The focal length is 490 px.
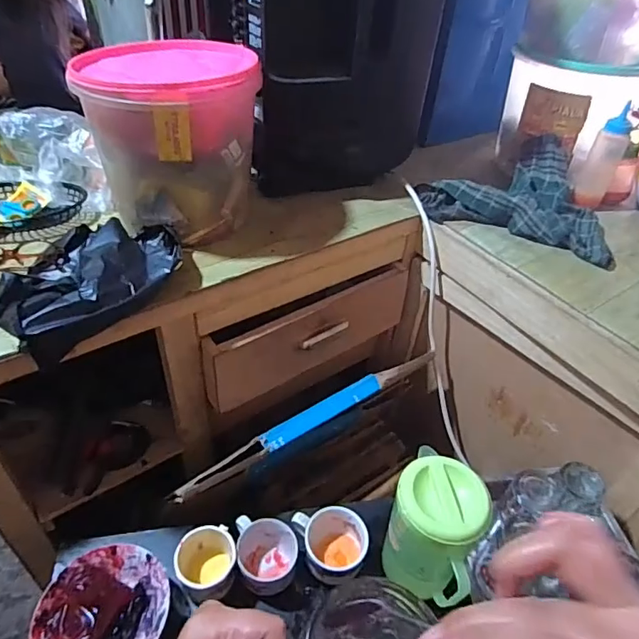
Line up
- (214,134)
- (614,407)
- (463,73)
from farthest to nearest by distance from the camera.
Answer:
(463,73) > (614,407) > (214,134)

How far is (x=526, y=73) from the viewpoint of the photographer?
0.952 meters

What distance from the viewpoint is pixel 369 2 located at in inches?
27.81

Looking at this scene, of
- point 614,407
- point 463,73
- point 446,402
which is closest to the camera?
point 614,407

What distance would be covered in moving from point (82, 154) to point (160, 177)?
0.733ft

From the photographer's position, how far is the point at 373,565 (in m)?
0.708

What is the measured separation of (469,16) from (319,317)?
84.2 centimetres

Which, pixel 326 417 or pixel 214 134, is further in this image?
pixel 326 417

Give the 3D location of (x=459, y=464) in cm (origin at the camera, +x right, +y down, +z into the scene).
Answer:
(17.5, 18.1, 61.5)

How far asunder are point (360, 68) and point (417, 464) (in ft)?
1.981

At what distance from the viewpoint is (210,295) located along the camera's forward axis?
72.1cm

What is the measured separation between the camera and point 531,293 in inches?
29.79

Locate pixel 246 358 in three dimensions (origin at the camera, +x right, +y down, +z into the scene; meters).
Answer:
(-0.116, 0.062, 0.778)

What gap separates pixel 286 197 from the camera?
3.011ft

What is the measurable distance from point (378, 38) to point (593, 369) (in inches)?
23.40

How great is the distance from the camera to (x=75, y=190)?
2.683 feet

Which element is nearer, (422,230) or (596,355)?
(596,355)

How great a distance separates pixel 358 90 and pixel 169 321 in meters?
0.478

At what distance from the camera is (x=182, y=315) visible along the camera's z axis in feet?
2.307

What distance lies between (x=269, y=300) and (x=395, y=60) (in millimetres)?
438

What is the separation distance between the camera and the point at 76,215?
813mm

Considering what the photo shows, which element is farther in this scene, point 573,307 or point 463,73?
point 463,73

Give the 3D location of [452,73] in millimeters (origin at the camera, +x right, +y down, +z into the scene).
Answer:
(336, -622, 1226)
